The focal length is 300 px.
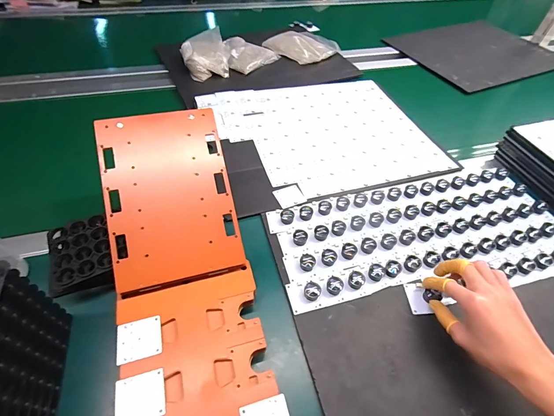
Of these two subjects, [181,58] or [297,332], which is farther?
[181,58]

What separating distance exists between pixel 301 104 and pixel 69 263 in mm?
561

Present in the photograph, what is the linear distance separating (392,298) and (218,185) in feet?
0.95

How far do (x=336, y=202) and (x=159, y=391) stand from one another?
373mm

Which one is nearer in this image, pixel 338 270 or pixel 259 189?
pixel 338 270

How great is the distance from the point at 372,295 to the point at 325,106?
0.47 metres

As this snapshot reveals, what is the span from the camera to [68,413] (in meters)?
0.33

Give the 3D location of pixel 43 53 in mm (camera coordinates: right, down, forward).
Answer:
(-822, -545, 1069)

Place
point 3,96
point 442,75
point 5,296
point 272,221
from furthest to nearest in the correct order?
point 442,75, point 3,96, point 272,221, point 5,296

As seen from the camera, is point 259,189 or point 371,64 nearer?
point 259,189

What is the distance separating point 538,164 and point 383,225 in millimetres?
323

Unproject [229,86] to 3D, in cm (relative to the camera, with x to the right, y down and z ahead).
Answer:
(-11.6, -29.8, 74.7)

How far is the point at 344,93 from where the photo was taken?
0.76 metres

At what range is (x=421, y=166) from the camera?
601mm

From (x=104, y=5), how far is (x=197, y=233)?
112.0 cm

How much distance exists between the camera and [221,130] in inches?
25.10

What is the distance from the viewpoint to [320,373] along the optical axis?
36.6 centimetres

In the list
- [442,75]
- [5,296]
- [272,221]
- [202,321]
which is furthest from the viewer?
[442,75]

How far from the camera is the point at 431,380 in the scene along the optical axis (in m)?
0.37

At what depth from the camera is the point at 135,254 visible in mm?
381

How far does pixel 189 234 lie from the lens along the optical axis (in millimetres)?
400

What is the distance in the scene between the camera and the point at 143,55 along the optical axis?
1221 mm

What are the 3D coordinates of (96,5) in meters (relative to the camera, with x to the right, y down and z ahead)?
(-0.630, -0.705, 1.060)
